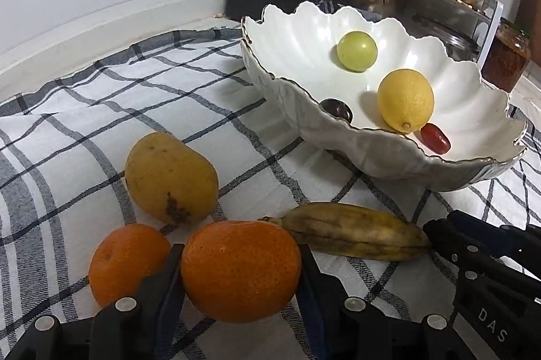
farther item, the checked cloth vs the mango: The checked cloth
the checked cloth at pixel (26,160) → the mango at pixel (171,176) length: 16.3cm
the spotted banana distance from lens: 14.3cm
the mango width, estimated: 4.6cm
